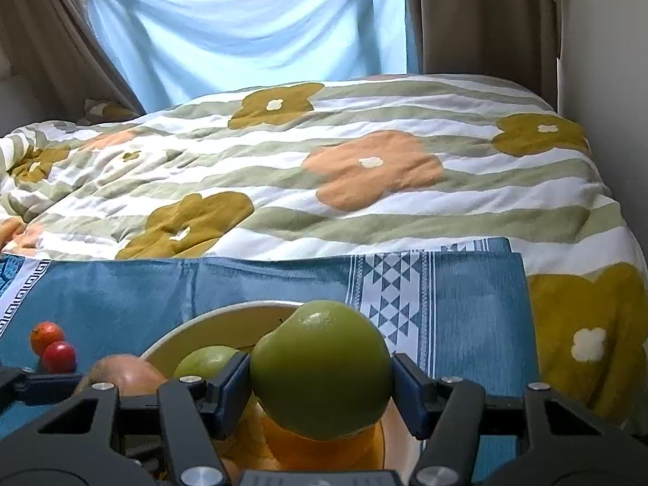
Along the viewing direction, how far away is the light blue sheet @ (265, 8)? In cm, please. Around 126.8cm
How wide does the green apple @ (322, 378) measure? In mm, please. Around 45mm
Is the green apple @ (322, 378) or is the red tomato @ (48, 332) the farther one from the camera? The red tomato
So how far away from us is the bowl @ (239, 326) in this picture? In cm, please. Around 28.0cm
